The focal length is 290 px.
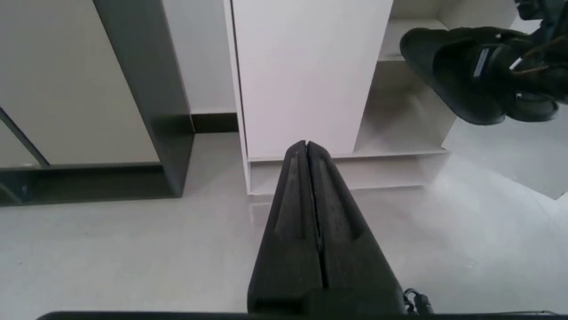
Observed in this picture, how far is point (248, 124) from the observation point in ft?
1.862

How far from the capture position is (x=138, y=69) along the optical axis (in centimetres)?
50.7

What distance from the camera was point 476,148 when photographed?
2.004 feet

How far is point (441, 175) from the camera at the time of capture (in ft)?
2.626

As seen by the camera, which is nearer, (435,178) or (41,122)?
(41,122)

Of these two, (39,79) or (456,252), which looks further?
(456,252)

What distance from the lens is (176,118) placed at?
2.331 feet

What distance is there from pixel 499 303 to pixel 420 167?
0.336 metres

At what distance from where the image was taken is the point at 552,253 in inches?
26.02

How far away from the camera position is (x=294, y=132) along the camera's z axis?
23.24 inches

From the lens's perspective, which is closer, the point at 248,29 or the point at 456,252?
the point at 248,29

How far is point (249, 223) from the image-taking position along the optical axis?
67.9cm

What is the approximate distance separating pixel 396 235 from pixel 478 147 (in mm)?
258

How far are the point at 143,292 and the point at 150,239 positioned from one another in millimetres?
114

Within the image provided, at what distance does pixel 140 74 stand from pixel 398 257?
2.088 feet

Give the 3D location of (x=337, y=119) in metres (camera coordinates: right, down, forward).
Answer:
(0.107, -0.089, 0.578)

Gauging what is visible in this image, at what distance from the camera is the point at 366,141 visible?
26.93 inches

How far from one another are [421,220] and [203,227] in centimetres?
51.9

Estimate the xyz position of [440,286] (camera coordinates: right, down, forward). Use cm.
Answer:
(32.6, 25.4, 60.1)

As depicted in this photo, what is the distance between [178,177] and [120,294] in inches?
10.62

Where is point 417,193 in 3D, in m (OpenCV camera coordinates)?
(0.349, 0.075, 0.757)
